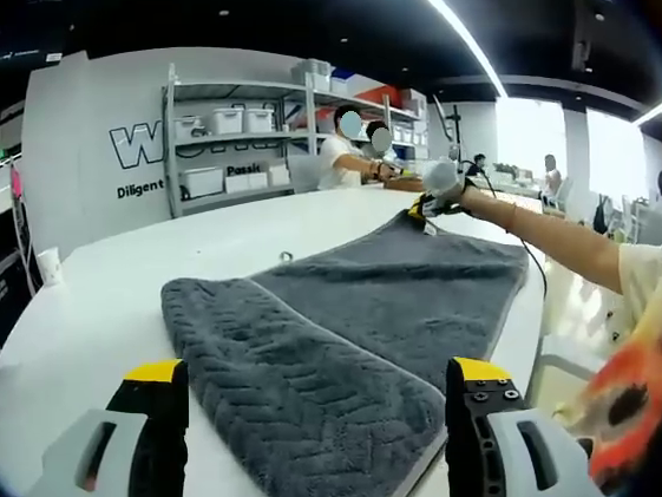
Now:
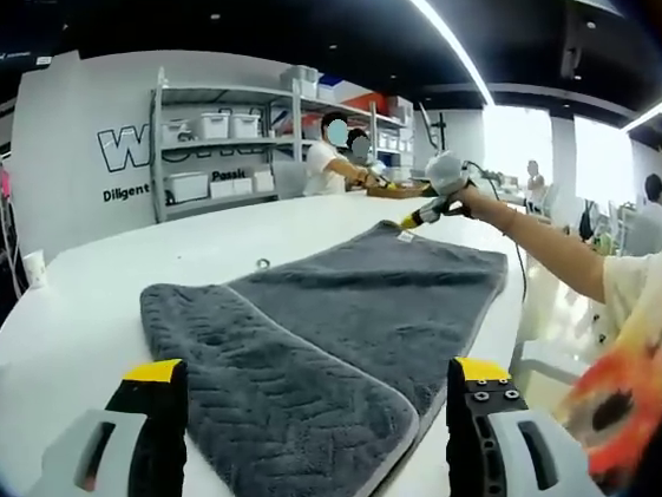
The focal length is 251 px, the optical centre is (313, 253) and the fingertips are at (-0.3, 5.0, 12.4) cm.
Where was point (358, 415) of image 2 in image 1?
[394, 409]
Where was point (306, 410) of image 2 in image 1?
[341, 406]
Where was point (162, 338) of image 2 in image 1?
[186, 334]
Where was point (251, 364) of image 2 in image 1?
[282, 359]
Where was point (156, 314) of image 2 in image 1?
[179, 309]
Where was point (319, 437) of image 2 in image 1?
[356, 433]
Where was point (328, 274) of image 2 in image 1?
[352, 267]
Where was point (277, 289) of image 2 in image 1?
[301, 283]
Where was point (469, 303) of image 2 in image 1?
[492, 297]
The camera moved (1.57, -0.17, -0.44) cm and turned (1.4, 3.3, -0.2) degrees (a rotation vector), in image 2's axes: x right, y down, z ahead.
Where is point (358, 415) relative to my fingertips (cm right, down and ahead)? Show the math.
In image 1: (394, 409)
Lens distortion: too large to triangulate
Depth: about 15.2 cm
Right of the camera: about 3.2 cm
Down from the camera: about 11.7 cm
Offset = (right, down, depth) - fingertips = (3.2, 11.7, 15.2) - (-0.3, 5.0, 12.4) = (3.5, 6.7, 2.8) cm
Would the fingertips close on that exact spot? no
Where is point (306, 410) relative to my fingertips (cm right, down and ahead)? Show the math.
In image 1: (341, 406)
Lens distortion: too large to triangulate
Depth: about 15.8 cm
Right of the camera: about -0.6 cm
Down from the camera: about 11.5 cm
Offset = (right, down, depth) - fingertips = (-0.6, 11.5, 15.8) - (-0.3, 5.0, 12.4) = (-0.3, 6.5, 3.4) cm
Would the fingertips close on that exact spot? no
